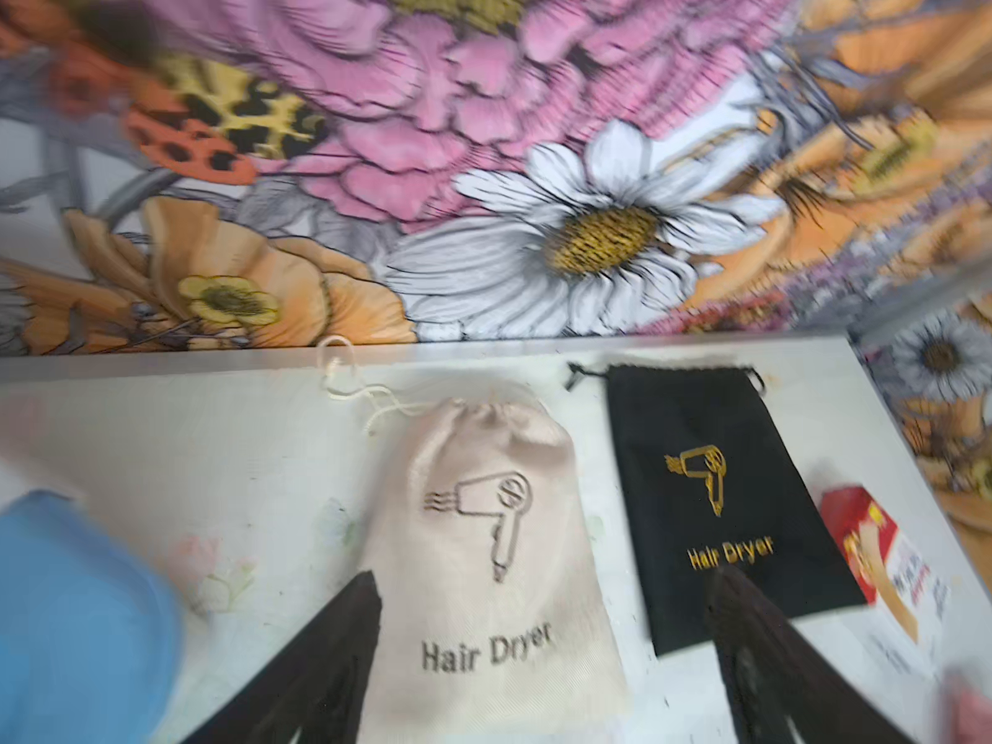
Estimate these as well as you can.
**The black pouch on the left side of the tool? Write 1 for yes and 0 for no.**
0

